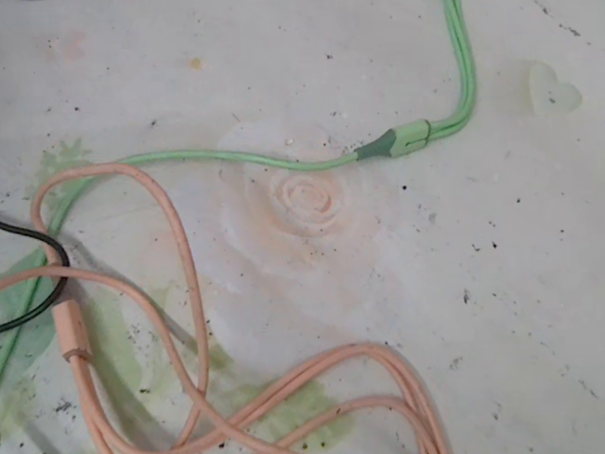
[INFO] the surface at (221, 91) z-depth (cm): 31.5
[INFO] depth separation the surface at (272, 319) to the surface at (427, 96) (cm): 5.6
[INFO] the surface at (338, 223) depth (cm): 29.6
